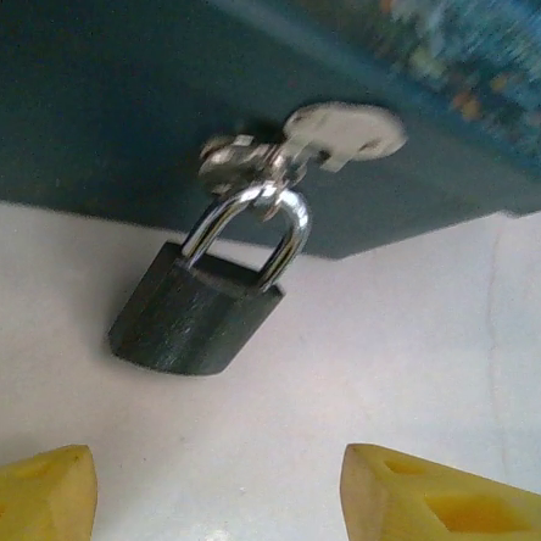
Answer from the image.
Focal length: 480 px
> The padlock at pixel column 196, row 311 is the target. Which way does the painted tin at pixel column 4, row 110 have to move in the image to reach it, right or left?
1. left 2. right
2. right
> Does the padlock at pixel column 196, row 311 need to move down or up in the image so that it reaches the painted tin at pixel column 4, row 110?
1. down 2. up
2. up
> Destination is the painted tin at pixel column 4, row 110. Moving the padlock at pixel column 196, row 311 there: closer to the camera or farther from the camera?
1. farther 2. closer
2. closer
